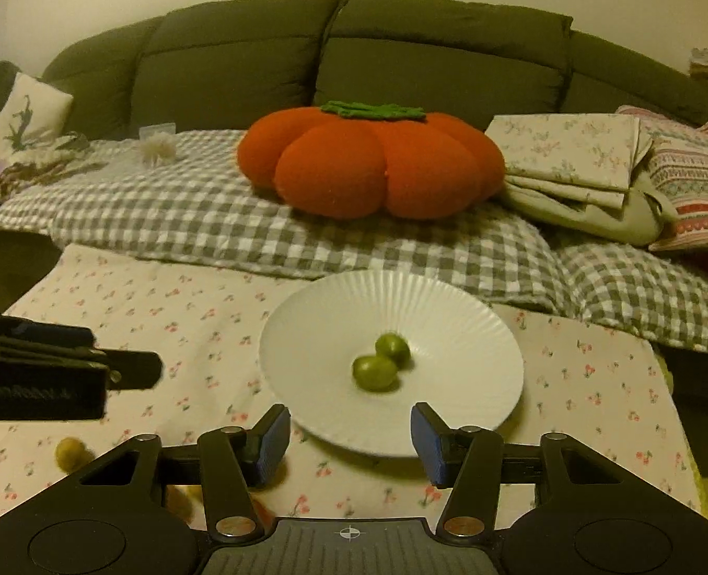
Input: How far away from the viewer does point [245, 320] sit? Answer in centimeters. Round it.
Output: 37 centimeters.
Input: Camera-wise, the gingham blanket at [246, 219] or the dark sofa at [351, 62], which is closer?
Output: The gingham blanket.
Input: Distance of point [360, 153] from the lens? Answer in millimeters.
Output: 400 millimeters.
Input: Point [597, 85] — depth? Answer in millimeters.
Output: 691 millimeters.
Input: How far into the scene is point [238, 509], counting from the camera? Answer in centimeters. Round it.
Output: 6 centimeters.
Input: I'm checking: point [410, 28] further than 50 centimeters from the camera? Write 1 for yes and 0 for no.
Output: 1
